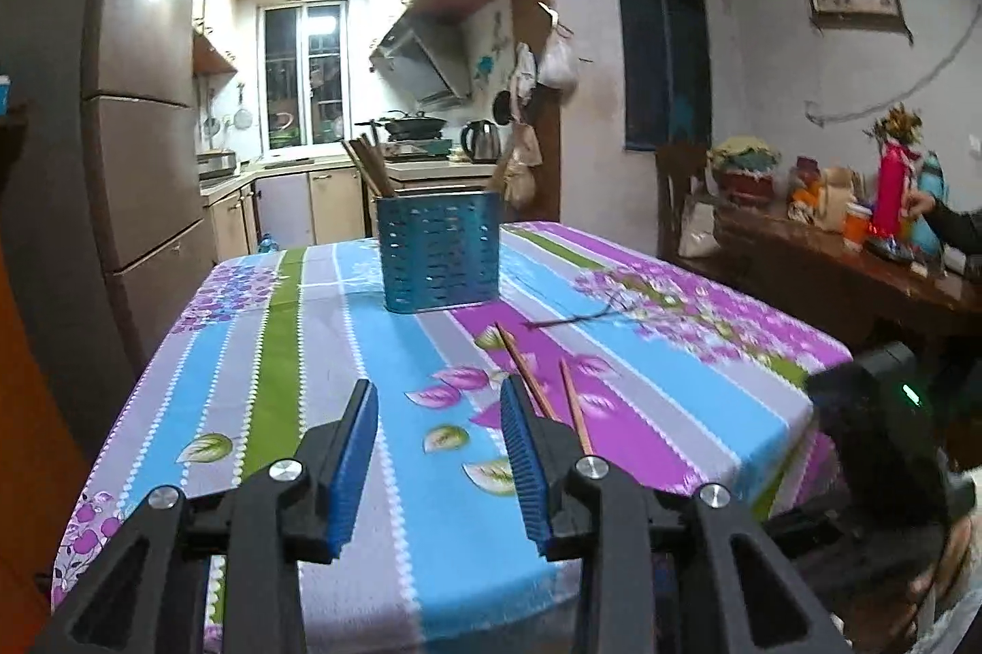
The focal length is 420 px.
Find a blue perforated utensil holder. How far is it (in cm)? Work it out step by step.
Pixel: (439, 241)
Endpoints: (380, 254), (498, 245)
Apparent size = sqrt((498 - 380)**2 + (254 - 245)**2) = 118 px
Actual size ~ 14.2 cm
Distance from the camera = focal length * actual size / apparent size = 420 * 14.2 / 118 = 50.5 cm
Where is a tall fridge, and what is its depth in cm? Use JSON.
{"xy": [106, 235], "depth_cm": 60.3}
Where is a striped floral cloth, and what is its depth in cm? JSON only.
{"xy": [439, 594], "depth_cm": 16.9}
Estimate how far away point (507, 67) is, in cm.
177.4
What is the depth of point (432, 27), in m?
2.05
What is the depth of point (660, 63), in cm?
166.1
